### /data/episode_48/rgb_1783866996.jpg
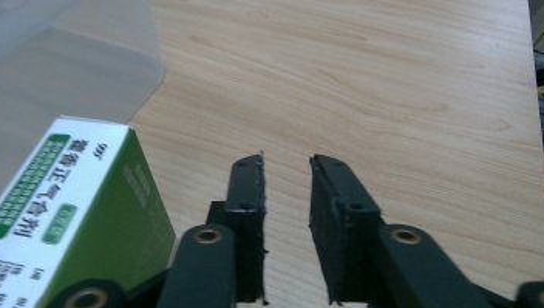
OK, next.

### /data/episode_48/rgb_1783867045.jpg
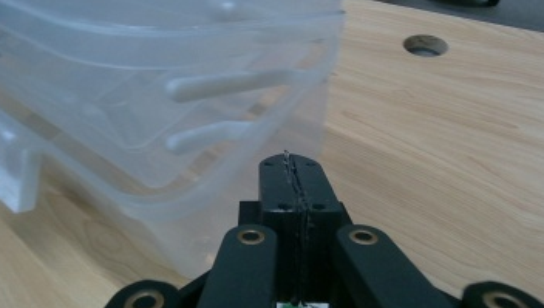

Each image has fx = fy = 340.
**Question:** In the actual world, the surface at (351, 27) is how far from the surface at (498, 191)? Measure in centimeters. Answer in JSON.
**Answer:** {"value_cm": 27.8}

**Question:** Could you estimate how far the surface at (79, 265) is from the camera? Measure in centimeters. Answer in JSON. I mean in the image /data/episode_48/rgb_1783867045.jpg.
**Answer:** {"value_cm": 24.2}

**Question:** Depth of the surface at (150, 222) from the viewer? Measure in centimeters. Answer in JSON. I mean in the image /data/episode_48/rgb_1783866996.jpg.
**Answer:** {"value_cm": 13.3}

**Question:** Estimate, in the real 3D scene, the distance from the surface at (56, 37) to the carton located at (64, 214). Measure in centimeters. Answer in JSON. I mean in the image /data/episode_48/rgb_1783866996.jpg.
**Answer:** {"value_cm": 11.1}

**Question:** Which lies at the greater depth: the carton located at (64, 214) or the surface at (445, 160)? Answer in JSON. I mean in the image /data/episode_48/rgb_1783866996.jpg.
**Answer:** {"value": "surface at (445, 160)"}

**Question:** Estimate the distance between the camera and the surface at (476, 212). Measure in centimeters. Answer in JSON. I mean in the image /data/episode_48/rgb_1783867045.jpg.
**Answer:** {"value_cm": 25.2}

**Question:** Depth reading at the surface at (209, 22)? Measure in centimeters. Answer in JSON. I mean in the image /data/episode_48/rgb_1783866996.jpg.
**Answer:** {"value_cm": 30.8}

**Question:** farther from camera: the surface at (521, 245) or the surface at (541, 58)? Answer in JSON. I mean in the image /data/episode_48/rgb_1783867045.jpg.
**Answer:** {"value": "surface at (541, 58)"}

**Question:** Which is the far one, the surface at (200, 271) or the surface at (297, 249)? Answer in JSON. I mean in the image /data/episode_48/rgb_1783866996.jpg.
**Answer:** {"value": "surface at (297, 249)"}

